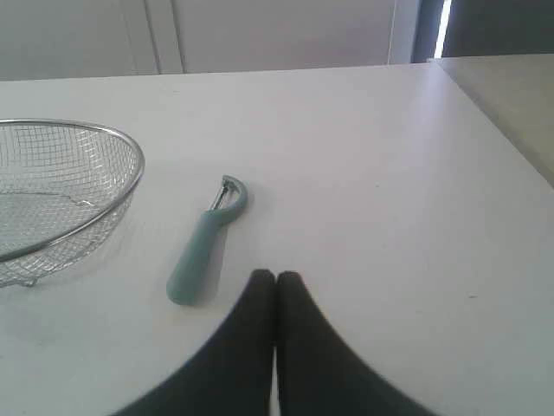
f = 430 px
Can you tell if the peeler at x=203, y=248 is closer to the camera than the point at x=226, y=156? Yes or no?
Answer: Yes.
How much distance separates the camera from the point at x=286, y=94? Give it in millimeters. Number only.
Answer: 610
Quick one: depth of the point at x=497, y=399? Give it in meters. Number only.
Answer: 0.240
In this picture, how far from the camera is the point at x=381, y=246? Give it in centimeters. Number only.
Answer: 34.7
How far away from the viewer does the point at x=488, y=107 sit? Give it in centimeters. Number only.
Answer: 54.6
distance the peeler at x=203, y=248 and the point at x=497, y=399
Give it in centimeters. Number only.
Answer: 22.6
